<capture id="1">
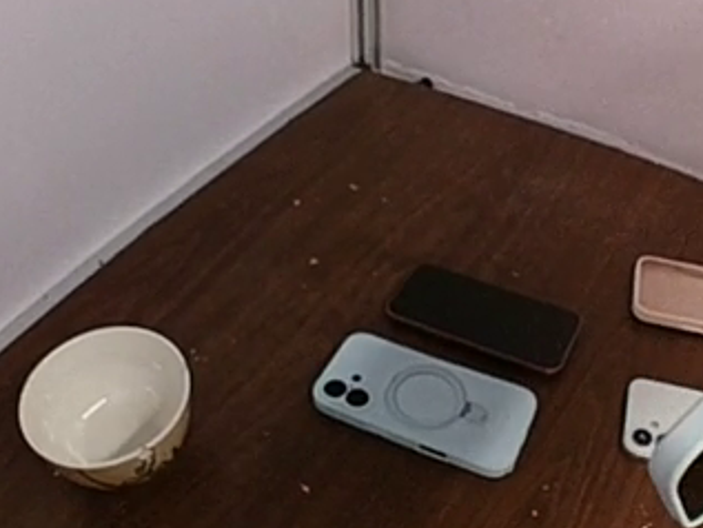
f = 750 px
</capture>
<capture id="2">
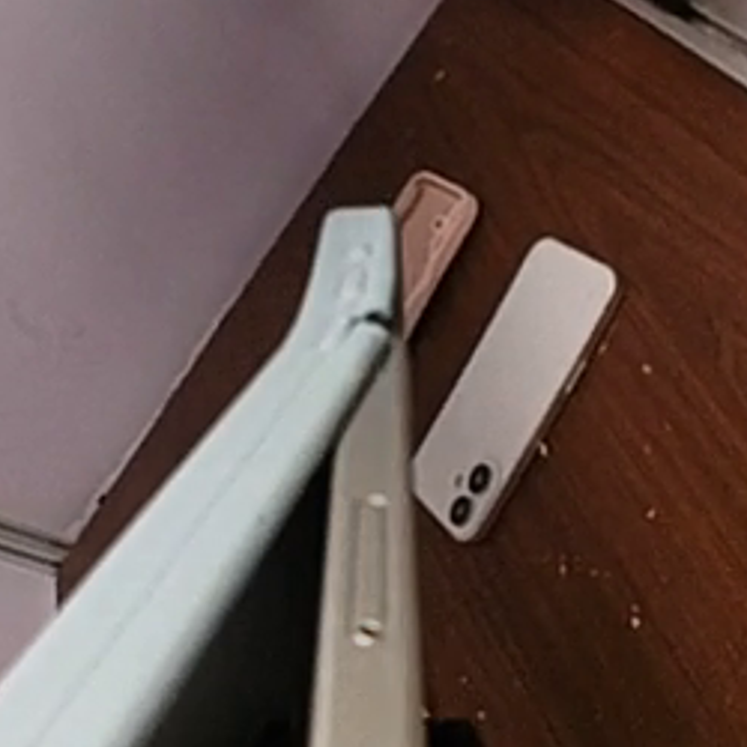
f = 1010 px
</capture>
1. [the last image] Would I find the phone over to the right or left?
right
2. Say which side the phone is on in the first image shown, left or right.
right
